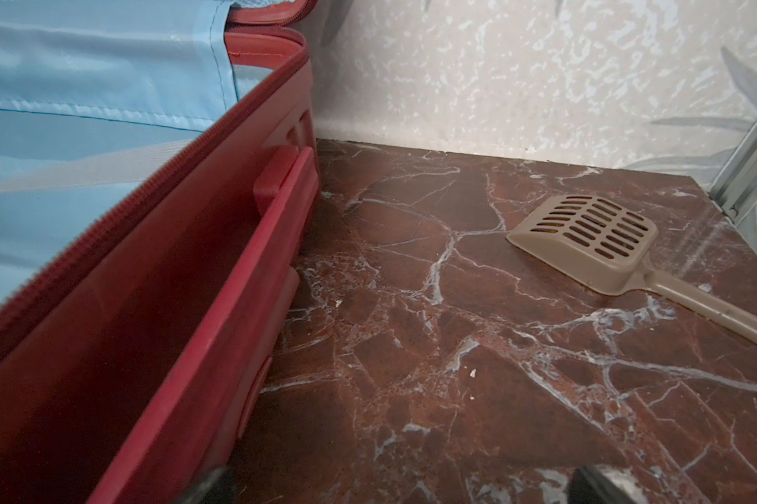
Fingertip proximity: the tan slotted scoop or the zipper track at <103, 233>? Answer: Closest is the zipper track.
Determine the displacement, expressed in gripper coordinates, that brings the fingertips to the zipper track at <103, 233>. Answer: Shift 80 mm left, 58 mm up and 25 mm forward.
